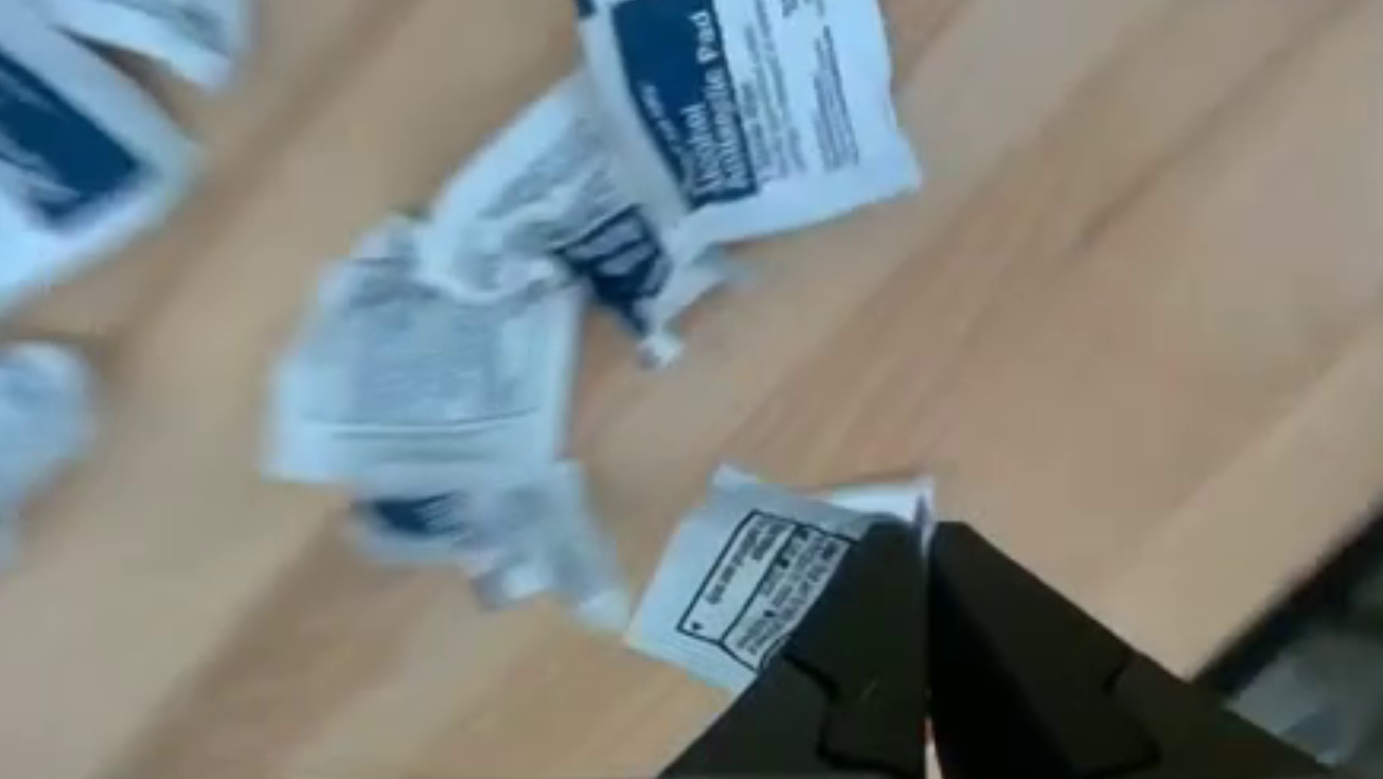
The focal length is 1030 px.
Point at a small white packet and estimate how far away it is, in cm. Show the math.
Pixel: (732, 20)
Edge pixels: (605, 116), (888, 45)
Size in pixels = √((888 - 605)² + (116 - 45)²) = 292 px
Physical size ≈ 4.7 cm
Distance from the camera = focal length · physical size / size in pixels = 1030 · 4.7 / 292 = 16.6 cm
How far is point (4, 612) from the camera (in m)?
0.171
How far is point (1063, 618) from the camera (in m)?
0.080
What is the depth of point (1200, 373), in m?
0.210
